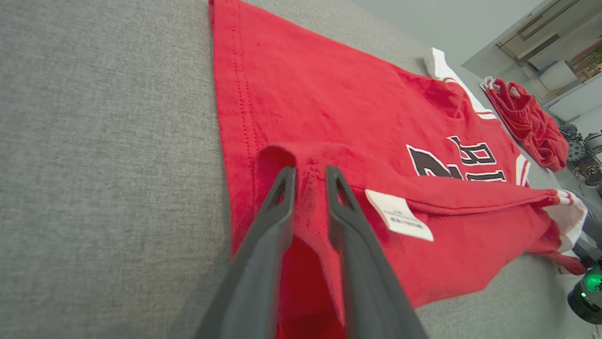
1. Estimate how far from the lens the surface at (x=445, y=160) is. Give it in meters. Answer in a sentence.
The surface at (x=445, y=160) appears at a camera distance of 0.215 meters.
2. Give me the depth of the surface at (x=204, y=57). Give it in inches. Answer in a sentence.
Measured from the camera, the surface at (x=204, y=57) is 5.6 inches away.
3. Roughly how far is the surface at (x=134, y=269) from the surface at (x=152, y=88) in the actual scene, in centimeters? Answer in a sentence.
The actual distance between the surface at (x=134, y=269) and the surface at (x=152, y=88) is close to 8.1 centimeters.
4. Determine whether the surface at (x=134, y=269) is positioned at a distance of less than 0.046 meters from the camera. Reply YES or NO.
NO
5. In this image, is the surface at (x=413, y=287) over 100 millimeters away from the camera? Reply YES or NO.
YES
